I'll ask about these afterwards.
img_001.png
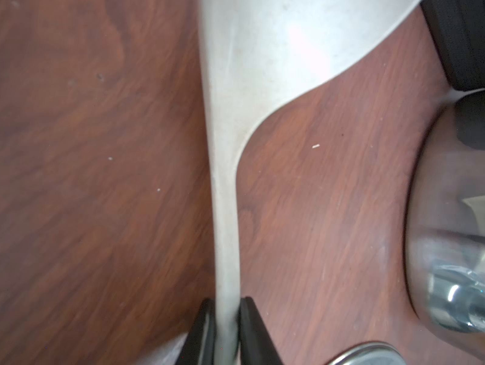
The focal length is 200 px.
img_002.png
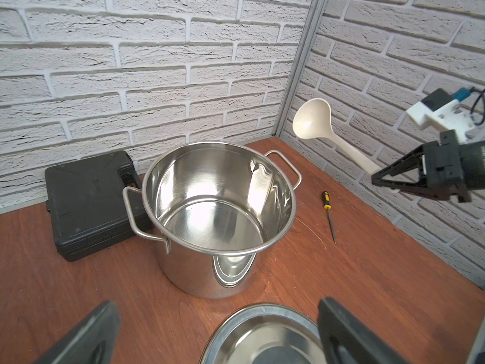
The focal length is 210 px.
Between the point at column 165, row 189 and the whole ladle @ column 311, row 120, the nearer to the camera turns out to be the point at column 165, row 189.
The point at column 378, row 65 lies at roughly 61.0 cm from the camera.
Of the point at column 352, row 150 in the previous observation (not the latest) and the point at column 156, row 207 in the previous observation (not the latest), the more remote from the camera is the point at column 352, row 150 in the previous observation (not the latest).
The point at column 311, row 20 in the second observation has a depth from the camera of 68.2 cm.
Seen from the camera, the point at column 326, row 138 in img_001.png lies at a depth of 12.5 cm.
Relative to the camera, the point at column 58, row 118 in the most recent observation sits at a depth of 41.7 cm.
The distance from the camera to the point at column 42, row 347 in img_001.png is 6.0 cm.
